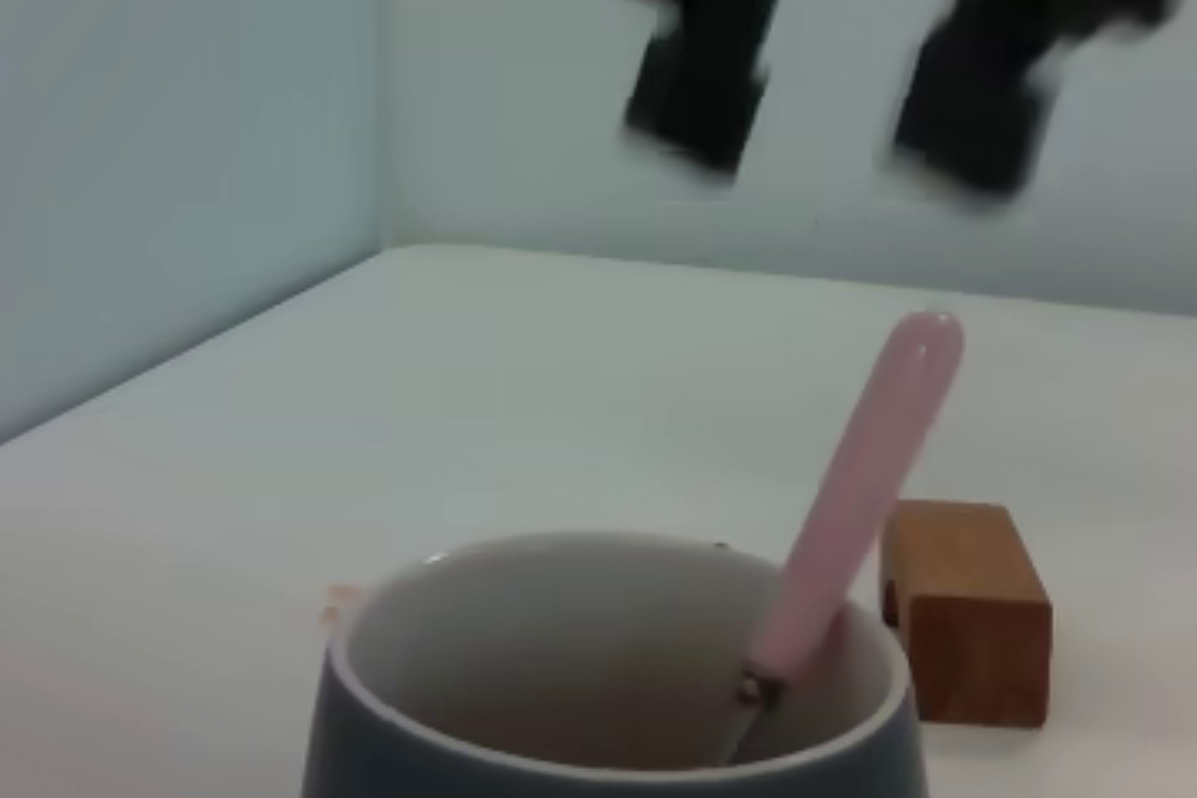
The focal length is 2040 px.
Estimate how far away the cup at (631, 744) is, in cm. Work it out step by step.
Physical size: about 7.6 cm
Opposite edges: (310, 744), (917, 744)
Apparent size = 917 - 310 = 607 px
Distance = focal length * physical size / apparent size = 2040 * 7.6 / 607 = 25.5 cm
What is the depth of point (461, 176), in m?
0.88
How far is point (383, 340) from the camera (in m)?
0.73
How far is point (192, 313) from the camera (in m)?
0.73
